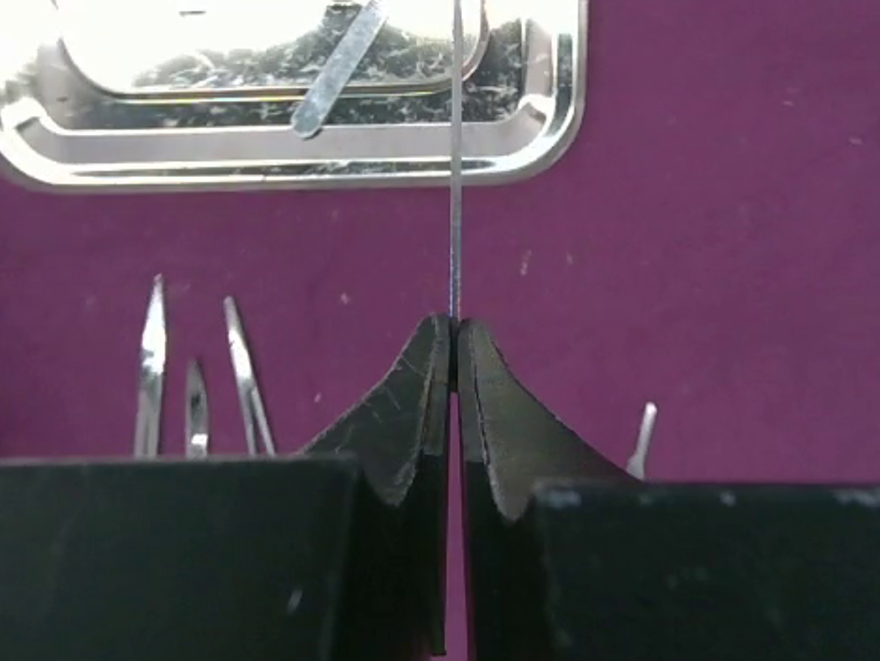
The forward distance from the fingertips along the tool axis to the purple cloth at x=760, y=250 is 11.5 centimetres.
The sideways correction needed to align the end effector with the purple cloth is 12.6 centimetres right.
